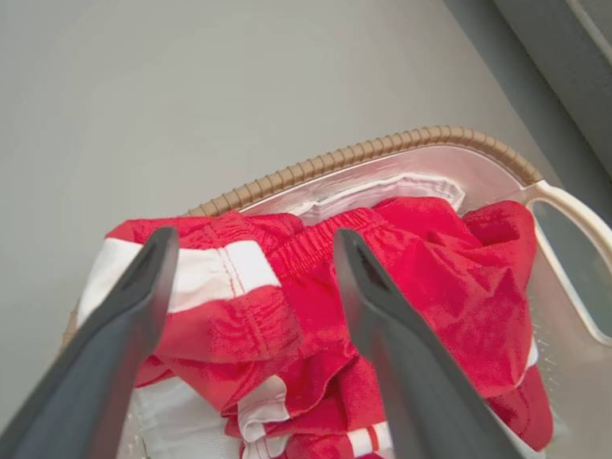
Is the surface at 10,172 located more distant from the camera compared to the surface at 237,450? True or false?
True
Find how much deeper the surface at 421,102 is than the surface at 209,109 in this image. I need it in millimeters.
That's about 74 mm.
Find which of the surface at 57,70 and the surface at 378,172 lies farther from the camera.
It would be the surface at 57,70.
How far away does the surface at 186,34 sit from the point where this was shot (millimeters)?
I'd say 383 mm.
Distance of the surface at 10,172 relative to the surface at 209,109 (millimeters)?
roughly 191 mm
